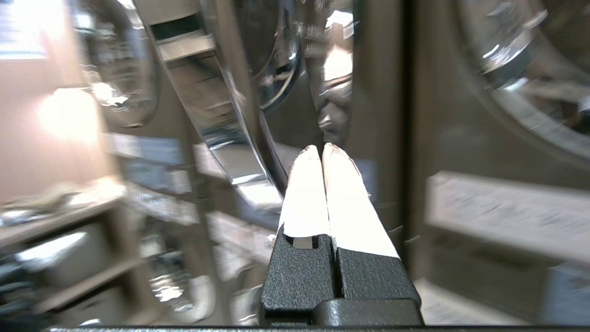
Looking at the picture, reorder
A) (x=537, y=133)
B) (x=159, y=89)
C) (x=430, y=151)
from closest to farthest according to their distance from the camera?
(x=537, y=133), (x=430, y=151), (x=159, y=89)

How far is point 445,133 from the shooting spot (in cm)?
47.7

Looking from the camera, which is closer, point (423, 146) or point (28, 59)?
point (423, 146)

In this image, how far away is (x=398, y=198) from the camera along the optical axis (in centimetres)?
62.1

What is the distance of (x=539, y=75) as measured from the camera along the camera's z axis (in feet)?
1.228

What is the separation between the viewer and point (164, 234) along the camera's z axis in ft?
4.281

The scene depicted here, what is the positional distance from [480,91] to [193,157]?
850 millimetres

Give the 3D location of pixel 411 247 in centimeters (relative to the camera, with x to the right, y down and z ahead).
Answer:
(23.0, 16.3, 60.1)

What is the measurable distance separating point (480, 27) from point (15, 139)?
203.0 cm

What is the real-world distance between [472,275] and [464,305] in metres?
0.069

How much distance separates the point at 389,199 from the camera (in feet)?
2.036

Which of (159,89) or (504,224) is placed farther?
(159,89)

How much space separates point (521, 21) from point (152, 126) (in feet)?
3.531

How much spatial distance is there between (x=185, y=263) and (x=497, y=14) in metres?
1.299

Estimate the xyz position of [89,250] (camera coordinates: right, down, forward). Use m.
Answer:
(-1.123, 0.459, 1.616)

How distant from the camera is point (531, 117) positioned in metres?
0.394

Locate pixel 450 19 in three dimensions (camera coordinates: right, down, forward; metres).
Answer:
(0.218, -0.209, 0.424)

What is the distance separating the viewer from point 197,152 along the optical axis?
95.3 centimetres

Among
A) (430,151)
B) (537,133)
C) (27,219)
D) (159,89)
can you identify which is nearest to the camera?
(537,133)

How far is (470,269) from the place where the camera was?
51.7cm

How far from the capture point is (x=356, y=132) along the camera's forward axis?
1.962ft

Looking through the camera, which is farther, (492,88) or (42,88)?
(42,88)

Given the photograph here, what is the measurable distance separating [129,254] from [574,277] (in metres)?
2.004
